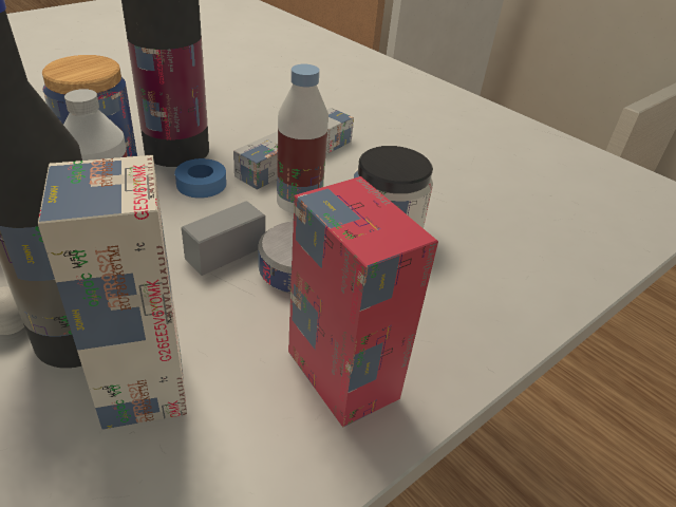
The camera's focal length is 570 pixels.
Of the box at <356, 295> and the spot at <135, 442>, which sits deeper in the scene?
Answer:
the spot at <135, 442>
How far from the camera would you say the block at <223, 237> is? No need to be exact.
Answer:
23in
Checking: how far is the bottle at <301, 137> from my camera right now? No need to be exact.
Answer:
24in
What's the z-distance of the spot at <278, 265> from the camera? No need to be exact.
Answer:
22in
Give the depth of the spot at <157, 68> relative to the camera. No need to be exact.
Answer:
26in
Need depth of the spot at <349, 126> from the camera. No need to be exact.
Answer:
32in
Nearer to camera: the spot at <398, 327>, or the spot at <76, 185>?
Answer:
the spot at <76, 185>
